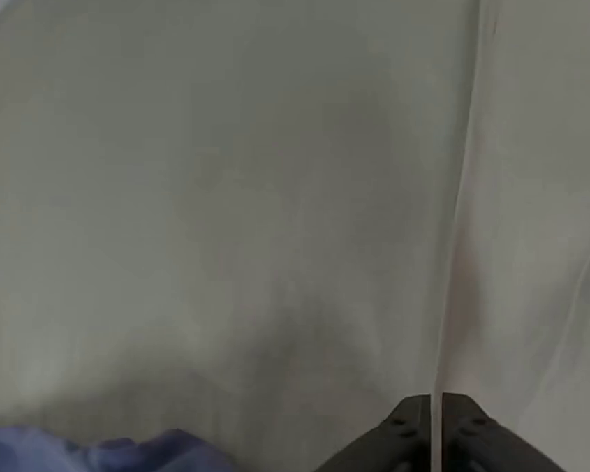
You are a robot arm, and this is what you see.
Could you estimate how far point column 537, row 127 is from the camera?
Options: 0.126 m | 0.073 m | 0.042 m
0.126 m
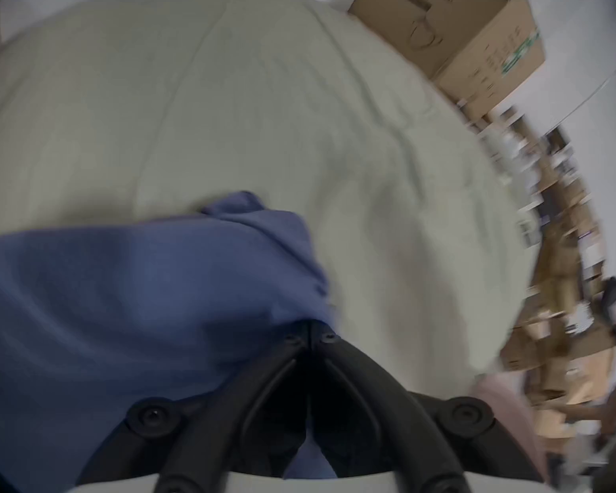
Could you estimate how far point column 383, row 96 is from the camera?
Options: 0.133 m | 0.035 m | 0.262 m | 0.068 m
0.262 m
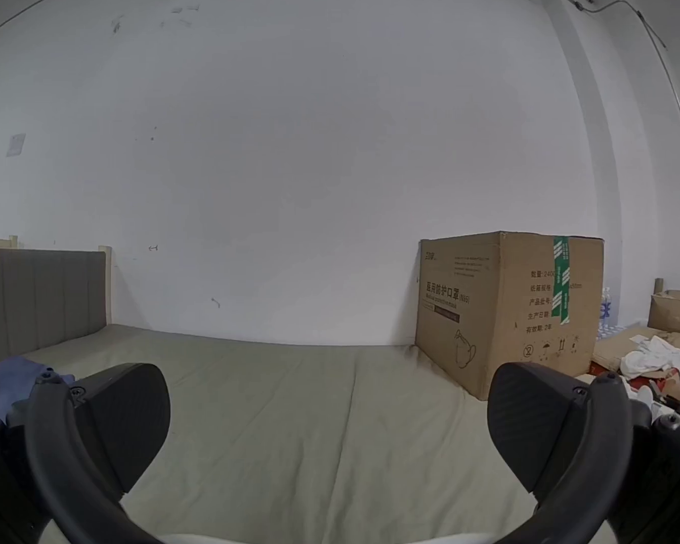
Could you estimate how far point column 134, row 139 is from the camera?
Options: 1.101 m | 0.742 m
1.101 m
